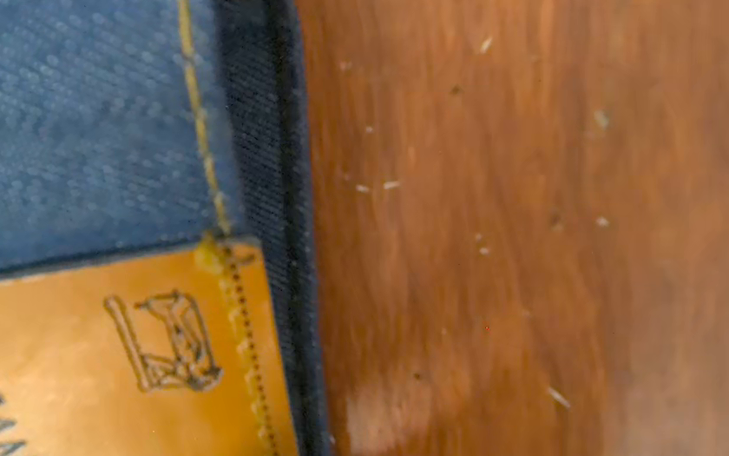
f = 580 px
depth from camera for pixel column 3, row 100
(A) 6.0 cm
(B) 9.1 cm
A
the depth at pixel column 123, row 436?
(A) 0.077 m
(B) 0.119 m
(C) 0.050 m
A
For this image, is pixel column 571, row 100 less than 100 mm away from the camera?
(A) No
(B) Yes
B
